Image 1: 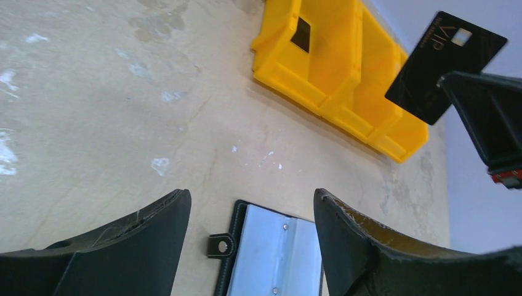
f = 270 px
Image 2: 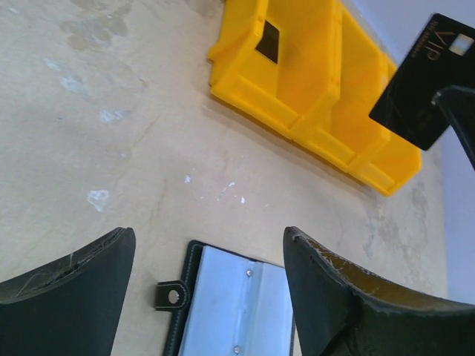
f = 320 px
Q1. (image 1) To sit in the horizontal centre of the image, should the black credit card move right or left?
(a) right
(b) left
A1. b

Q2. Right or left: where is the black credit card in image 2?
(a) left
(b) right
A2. b

